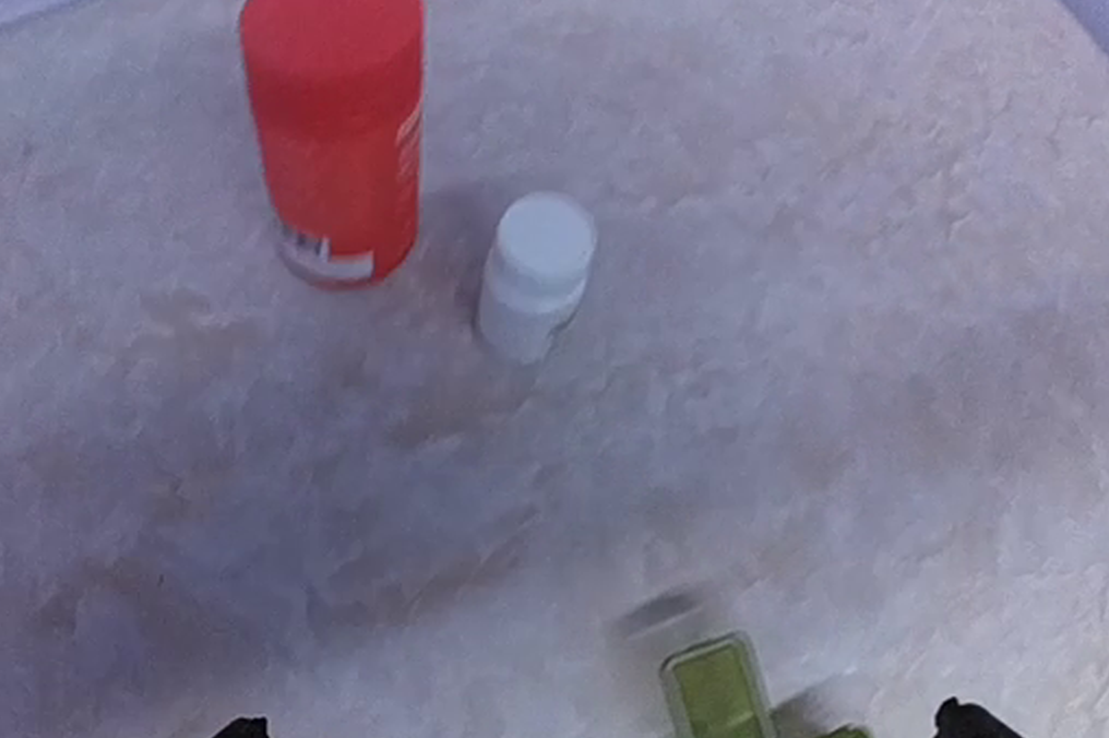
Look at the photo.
Looking at the red-orange bottle near (328, 31) and the small white bottle near (542, 250), the camera sits closer to the red-orange bottle.
In reality, the small white bottle near (542, 250) is 3 centimeters wide.
